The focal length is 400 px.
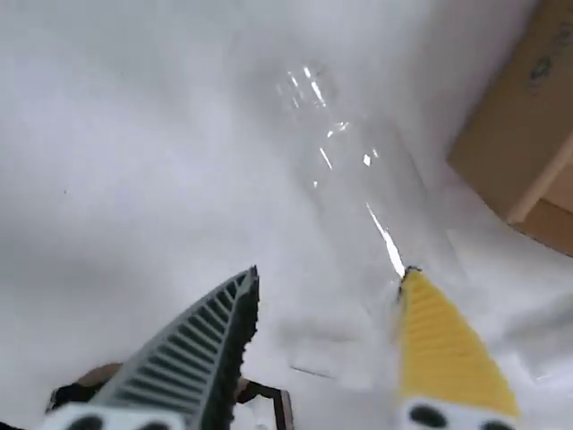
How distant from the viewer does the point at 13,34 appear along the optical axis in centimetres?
14.5

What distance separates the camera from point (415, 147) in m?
0.166

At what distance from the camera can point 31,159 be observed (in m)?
0.164

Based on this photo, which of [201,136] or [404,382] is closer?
[404,382]

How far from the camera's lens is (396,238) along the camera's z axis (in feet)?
0.602

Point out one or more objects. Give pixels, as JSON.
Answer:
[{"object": "clear bottle", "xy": [358, 179]}]

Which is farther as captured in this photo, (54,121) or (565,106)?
(54,121)

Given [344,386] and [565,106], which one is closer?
[565,106]

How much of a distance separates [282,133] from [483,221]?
98mm

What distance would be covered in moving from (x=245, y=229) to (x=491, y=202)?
99 millimetres

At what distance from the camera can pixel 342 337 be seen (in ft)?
0.686

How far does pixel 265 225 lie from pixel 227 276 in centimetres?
3.3

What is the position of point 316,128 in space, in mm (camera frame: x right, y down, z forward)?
(12, -35, 161)

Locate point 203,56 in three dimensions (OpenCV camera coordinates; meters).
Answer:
(-0.031, -0.059, 0.149)

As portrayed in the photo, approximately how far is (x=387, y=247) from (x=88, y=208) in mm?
133

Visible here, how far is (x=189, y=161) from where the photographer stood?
0.546 feet

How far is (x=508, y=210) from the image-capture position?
0.120 meters

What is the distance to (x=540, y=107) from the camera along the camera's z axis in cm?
12.3
